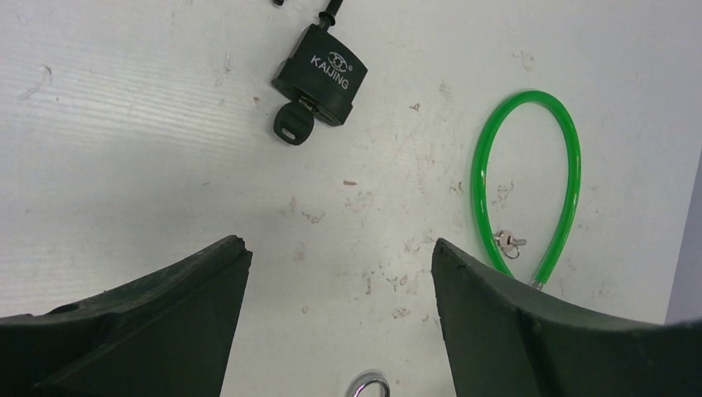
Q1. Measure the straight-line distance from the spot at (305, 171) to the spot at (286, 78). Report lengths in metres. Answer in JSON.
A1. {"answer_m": 0.072}

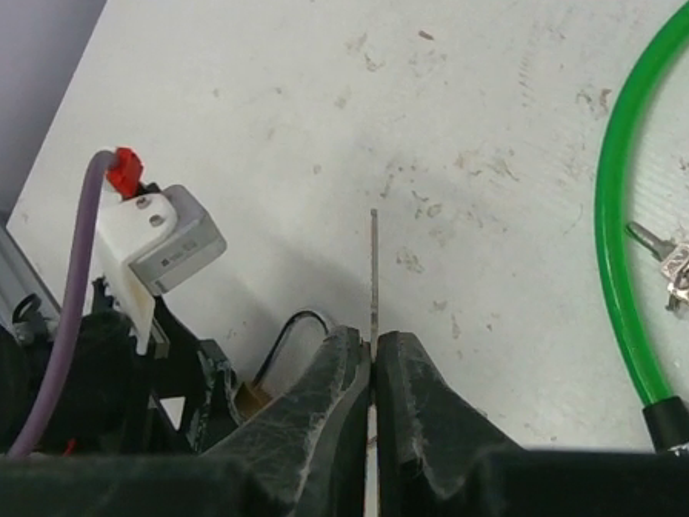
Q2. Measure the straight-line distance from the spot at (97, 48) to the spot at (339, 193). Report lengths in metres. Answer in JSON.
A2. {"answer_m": 0.372}

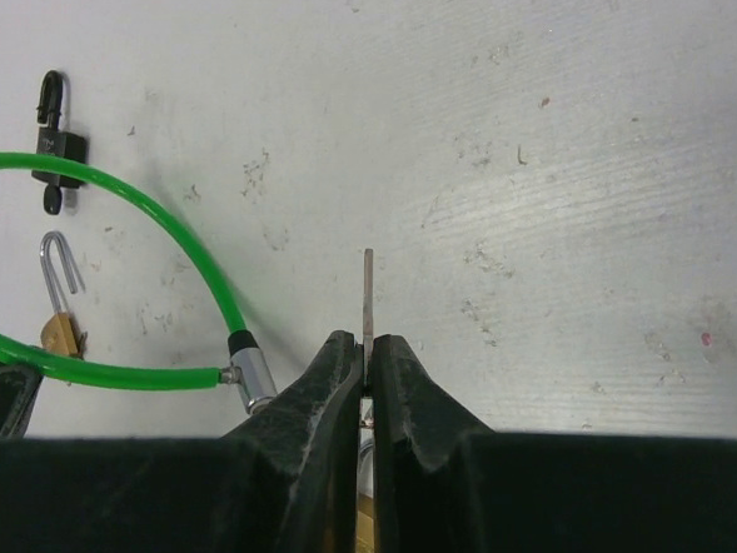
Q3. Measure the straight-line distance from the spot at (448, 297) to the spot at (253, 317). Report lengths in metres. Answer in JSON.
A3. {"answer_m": 0.157}

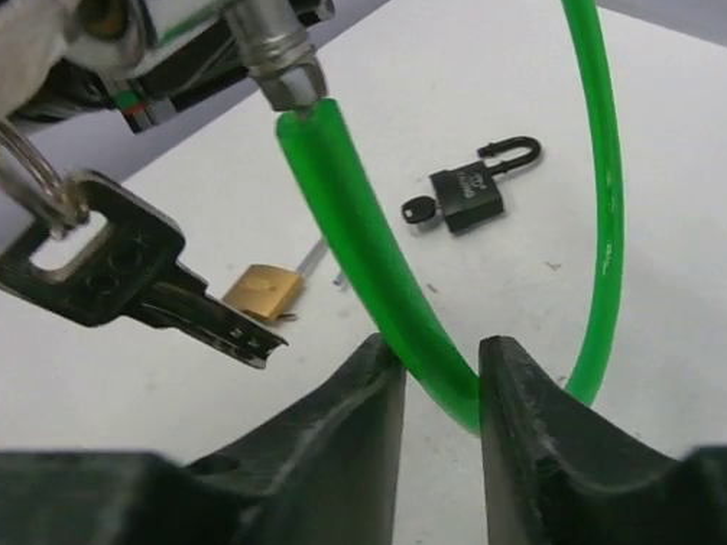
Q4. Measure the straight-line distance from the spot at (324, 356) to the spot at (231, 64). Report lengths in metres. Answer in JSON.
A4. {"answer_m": 0.313}

